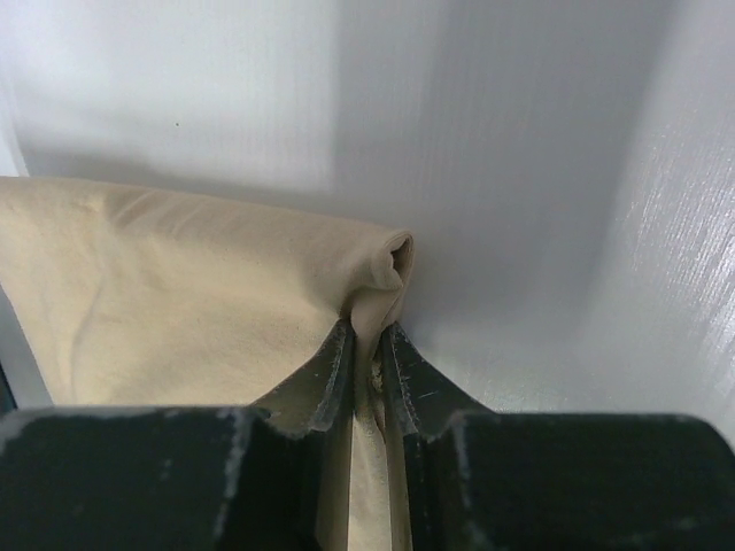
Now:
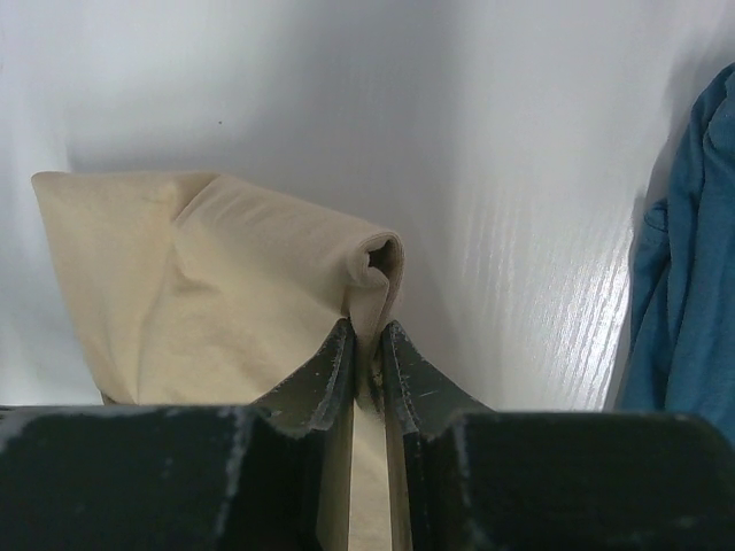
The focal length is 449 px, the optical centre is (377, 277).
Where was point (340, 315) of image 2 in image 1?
moved
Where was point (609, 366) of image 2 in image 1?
hidden
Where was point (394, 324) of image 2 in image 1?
on the gripper
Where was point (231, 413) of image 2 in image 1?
on the gripper
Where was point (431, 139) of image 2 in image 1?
[419, 139]
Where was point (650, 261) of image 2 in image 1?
out of view
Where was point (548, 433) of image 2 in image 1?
on the gripper
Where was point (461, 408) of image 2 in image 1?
on the gripper
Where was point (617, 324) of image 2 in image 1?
hidden
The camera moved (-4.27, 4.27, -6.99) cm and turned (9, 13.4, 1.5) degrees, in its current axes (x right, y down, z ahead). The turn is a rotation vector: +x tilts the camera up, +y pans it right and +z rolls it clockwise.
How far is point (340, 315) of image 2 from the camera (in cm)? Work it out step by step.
In image 1: it moved, so can't triangulate
Depth: about 16.0 cm
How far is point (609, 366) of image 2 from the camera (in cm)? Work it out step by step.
In image 1: hidden, so can't triangulate
Depth: about 20.3 cm
